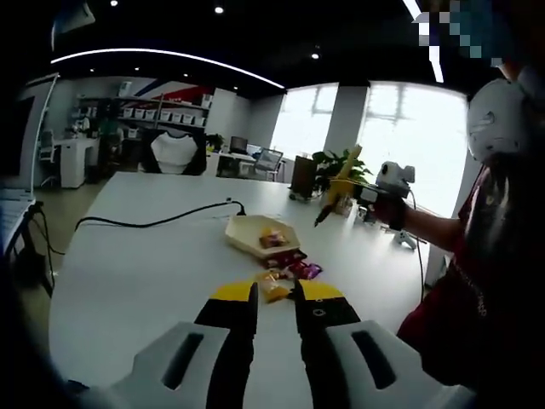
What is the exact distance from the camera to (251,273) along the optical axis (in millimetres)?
350

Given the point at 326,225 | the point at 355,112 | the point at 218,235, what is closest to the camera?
the point at 218,235

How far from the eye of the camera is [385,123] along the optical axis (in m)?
2.13

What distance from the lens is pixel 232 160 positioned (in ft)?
9.90

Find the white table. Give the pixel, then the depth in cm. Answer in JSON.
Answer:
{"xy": [145, 264], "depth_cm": 26.1}

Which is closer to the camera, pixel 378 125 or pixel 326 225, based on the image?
pixel 326 225

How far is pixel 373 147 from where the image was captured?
233.0 cm

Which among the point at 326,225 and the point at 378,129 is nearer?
the point at 326,225

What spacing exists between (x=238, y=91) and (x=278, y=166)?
3235mm

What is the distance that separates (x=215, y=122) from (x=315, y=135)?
2.82 metres

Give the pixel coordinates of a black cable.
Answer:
[153,223]

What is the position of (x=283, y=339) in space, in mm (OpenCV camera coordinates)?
(9, 204, 210)

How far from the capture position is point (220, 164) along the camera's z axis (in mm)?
2993

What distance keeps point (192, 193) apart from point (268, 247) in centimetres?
44.7

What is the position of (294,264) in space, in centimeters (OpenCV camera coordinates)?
(3.9, 14.6, 40.4)

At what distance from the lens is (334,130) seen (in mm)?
2787

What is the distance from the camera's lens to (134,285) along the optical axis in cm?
20.5

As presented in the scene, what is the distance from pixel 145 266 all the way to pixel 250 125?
17.155 feet

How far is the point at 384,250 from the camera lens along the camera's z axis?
2.057ft

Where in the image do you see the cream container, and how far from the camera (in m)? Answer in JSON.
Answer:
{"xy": [251, 235], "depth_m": 0.491}
